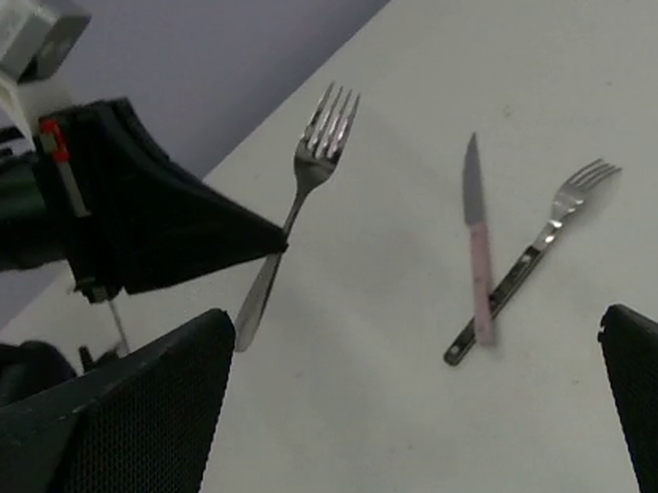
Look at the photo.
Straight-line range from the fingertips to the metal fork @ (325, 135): 0.202 m.
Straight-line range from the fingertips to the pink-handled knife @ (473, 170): 0.447 m.
